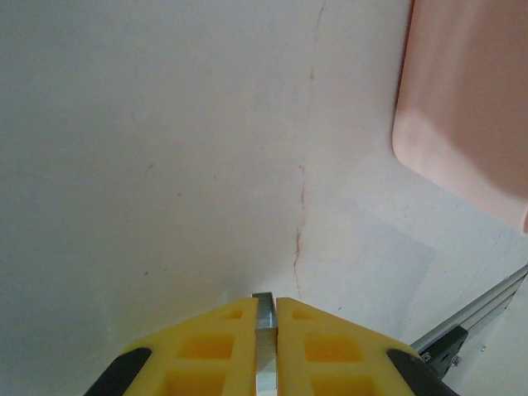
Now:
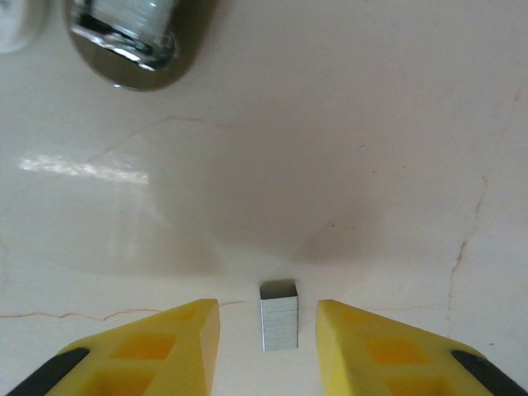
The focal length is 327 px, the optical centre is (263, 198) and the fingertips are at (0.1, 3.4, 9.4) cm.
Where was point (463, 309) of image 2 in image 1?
[312, 292]
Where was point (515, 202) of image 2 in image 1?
[332, 182]
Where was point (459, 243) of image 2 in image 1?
[294, 236]
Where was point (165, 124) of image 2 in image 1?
out of view
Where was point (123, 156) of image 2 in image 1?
out of view
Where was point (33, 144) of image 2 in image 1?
out of view
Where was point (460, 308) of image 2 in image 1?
[309, 295]
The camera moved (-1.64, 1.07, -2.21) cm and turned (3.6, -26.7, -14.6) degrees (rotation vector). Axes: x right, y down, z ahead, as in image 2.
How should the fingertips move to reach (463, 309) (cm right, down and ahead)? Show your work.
Same point in image 1: (312, 292)
Lens distortion: small
Corrected for the turn = (312, 292) rotated by (-3.6, 26.7, 14.6) degrees = (458, 369)
Shift in y = 369 - 309 = 60 px
Pixels from centre = 369 - 198 = 171 px
Depth = (focal length * move down - pixels from centre * move ahead) / shift = (327 * 1.07 - 171 * (-2.21)) / 60 = (349.89 - (-377.91)) / 60 = 727.8 / 60 = 12.1 cm
Right of the camera = (x - centre x) * depth / focal length = (463 - 263) * 12.1 / 327 = 7.4 cm
Down from the camera = (y - centre y) * depth / focal length = (309 - 198) * 12.1 / 327 = 4.1 cm
Offset = (right, down, depth) - fingertips = (7.4, 4.1, 12.1) - (0.1, 3.4, 9.4) = (7.3, 0.7, 2.7) cm
Between the fingers? no
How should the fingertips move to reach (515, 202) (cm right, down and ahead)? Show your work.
Same point in image 1: (332, 182)
Lens distortion: small
Corrected for the turn = (332, 182) rotated by (-3.6, 26.7, 14.6) degrees = (522, 247)
Shift in y = 247 - 202 = 45 px
Pixels from centre = 247 - 198 = 49 px
Depth = (focal length * move down - pixels from centre * move ahead) / shift = (327 * 1.07 - 49 * (-2.21)) / 45 = (349.89 - (-108.29)) / 45 = 458.18 / 45 = 10.2 cm
Right of the camera = (x - centre x) * depth / focal length = (515 - 263) * 10.2 / 327 = 7.9 cm
Down from the camera = (y - centre y) * depth / focal length = (202 - 198) * 10.2 / 327 = 0.1 cm
Offset = (right, down, depth) - fingertips = (7.9, 0.1, 10.2) - (0.1, 3.4, 9.4) = (7.8, -3.3, 0.8) cm
Between the fingers? no
